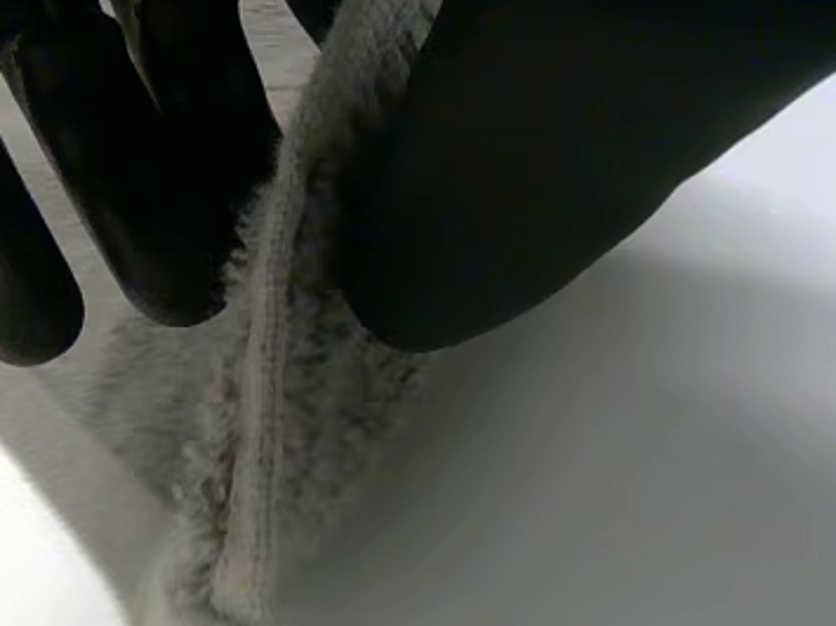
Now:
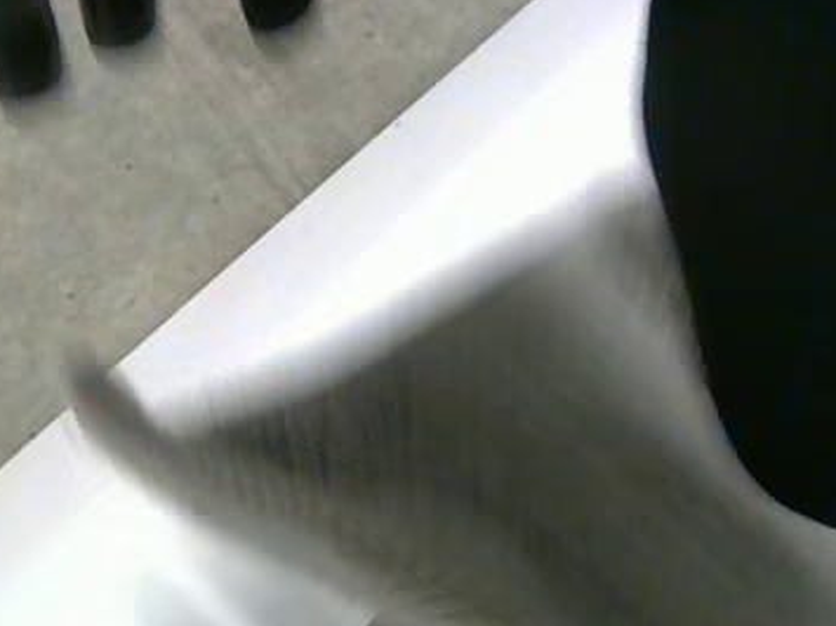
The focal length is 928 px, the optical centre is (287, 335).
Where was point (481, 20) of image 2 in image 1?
out of view
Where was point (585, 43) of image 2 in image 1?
out of view
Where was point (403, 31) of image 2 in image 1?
out of view
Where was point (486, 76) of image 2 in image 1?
out of view
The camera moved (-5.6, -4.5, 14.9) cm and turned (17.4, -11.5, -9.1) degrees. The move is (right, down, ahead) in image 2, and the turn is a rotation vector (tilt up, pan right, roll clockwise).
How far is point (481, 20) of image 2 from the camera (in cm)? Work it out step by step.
Same point in image 1: out of view, so can't triangulate
Estimated depth ≈ 66.0 cm
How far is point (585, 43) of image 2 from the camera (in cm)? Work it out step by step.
Same point in image 1: out of view, so can't triangulate
Estimated depth ≈ 52.8 cm
